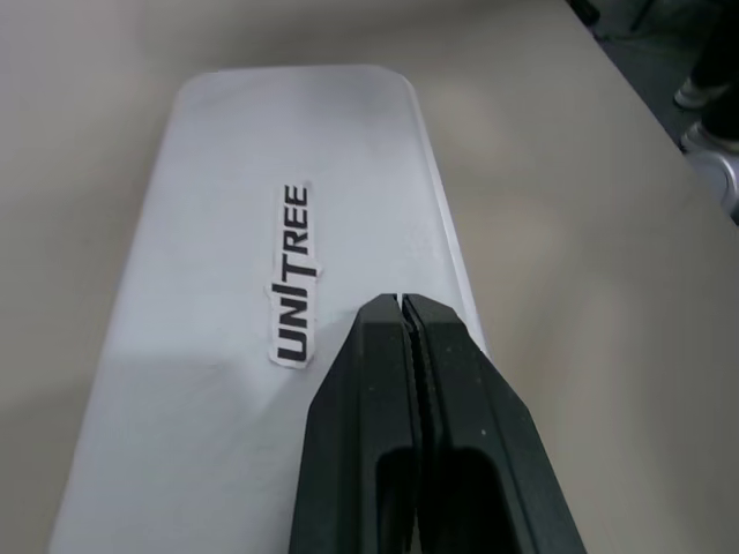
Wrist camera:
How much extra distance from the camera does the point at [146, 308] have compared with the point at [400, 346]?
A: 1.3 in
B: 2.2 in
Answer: A
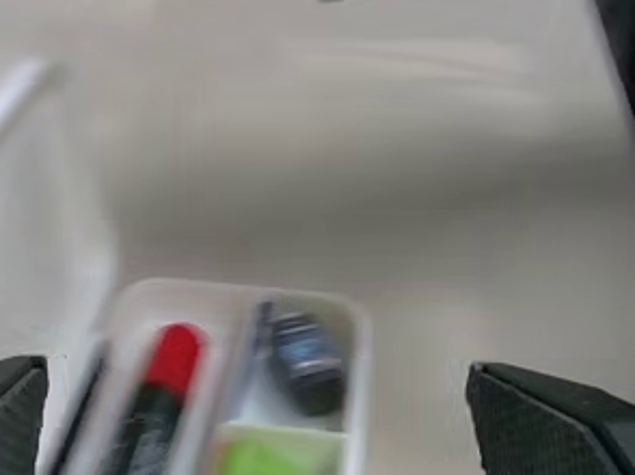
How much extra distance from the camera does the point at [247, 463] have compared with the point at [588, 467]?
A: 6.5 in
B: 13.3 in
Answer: A
